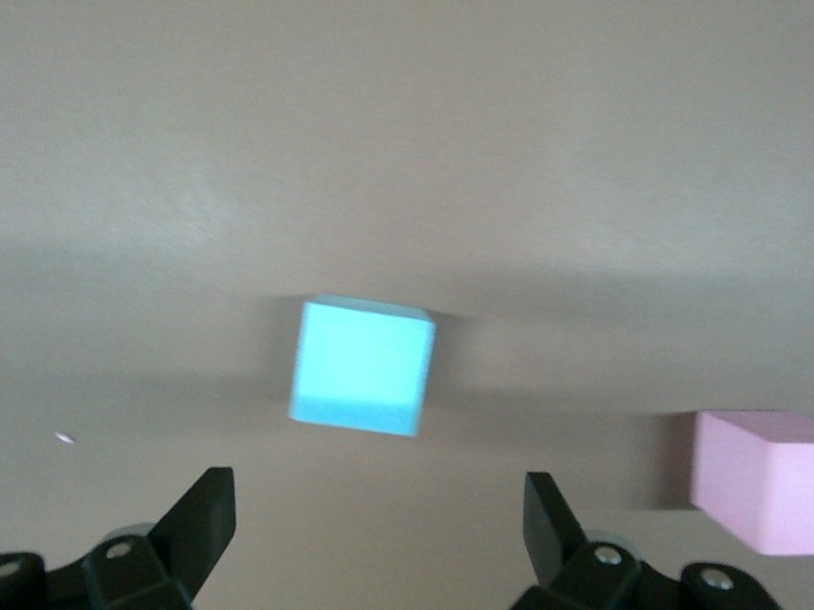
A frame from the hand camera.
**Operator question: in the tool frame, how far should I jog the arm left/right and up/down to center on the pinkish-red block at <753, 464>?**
Right: 19.8 cm, down: 3.1 cm.

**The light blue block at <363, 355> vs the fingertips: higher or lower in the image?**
Higher.

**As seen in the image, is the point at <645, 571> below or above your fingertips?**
Below.

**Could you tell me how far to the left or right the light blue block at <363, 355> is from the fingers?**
Left: 1.3 cm.

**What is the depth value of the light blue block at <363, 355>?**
23.9 cm.

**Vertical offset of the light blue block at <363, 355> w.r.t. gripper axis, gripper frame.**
Up: 3.4 cm.

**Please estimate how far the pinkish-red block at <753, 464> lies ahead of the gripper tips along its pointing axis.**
10.1 cm.

